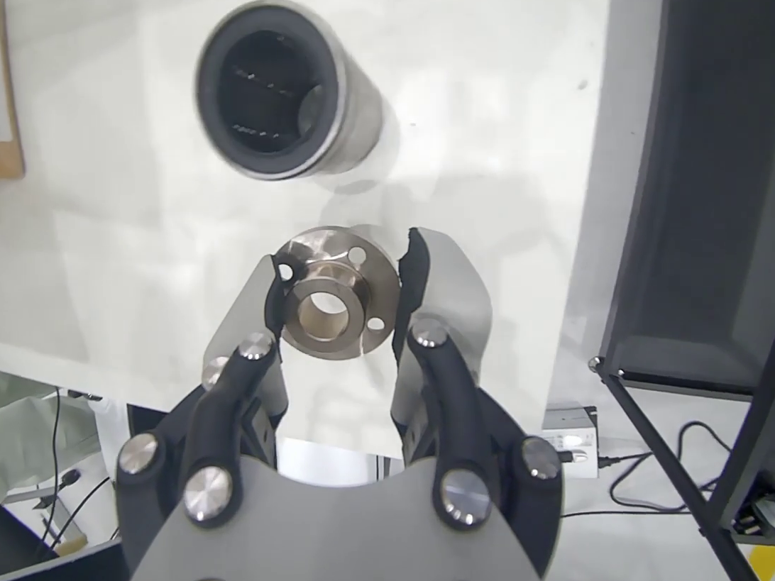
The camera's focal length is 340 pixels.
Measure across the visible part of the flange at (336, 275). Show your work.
Real span: about 5.0 cm
Opposite edges: (331, 227), (347, 358)
Span in the image = sqrt((347 - 331)^2 + (358 - 227)^2) = 132 px
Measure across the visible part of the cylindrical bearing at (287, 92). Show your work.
Real span: about 4.9 cm
Opposite edges: (216, 148), (343, 50)
Span in the image = sqrt((343 - 216)^2 + (148 - 50)^2) = 160 px
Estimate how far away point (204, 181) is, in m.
0.19
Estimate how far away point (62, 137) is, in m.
0.21
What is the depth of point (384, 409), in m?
0.20
